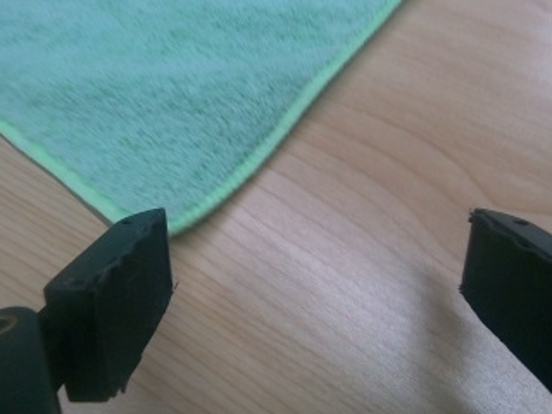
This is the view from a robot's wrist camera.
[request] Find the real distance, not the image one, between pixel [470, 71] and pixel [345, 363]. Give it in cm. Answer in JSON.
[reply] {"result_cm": 12.6}
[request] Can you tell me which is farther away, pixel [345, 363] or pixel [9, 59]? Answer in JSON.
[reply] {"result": "pixel [9, 59]"}
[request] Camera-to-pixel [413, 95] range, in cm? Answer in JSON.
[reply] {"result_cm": 14.9}
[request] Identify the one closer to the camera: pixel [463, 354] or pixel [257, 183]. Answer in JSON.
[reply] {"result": "pixel [463, 354]"}
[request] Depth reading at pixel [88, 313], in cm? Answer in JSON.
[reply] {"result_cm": 6.2}
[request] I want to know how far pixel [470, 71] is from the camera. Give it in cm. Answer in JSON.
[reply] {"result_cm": 15.3}
